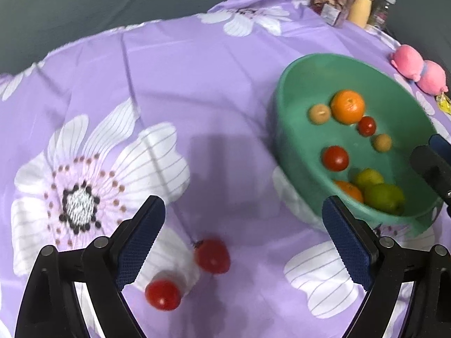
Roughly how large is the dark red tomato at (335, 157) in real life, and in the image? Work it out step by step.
Real size ~ 2.7 cm
Edge pixels: (335, 145), (335, 171)
Size in pixels = 171 - 145 = 26 px
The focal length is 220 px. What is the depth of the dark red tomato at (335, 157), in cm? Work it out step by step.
Depth = focal length * real size / size in pixels = 220 * 2.7 / 26 = 22.8 cm
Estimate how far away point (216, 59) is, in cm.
31.8
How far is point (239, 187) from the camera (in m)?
0.185
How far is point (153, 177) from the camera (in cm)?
18.3
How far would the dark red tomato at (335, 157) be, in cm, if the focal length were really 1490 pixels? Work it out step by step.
Depth = focal length * real size / size in pixels = 1490 * 2.7 / 26 = 154.7 cm
